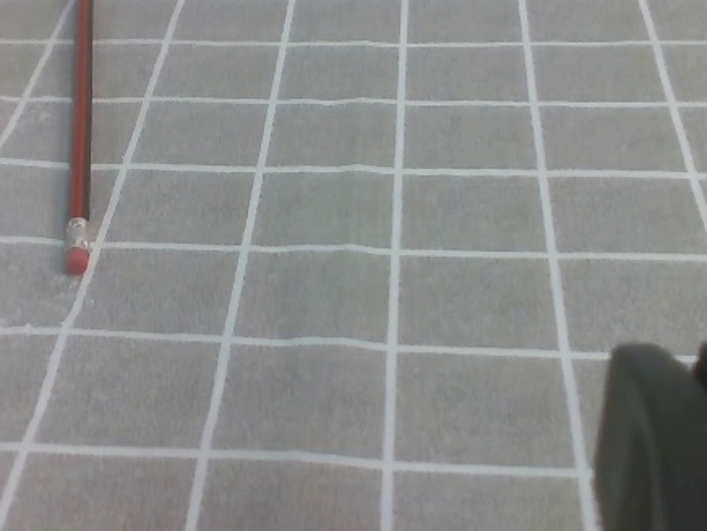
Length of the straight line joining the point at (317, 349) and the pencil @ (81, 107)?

0.147 meters.

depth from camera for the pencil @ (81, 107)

0.360 meters.

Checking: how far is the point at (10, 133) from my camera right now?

0.354 meters.

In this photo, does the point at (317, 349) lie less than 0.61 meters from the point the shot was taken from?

Yes.

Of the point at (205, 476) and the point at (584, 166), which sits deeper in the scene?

The point at (584, 166).

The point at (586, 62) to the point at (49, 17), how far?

0.222 meters.

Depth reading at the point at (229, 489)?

0.248 meters.

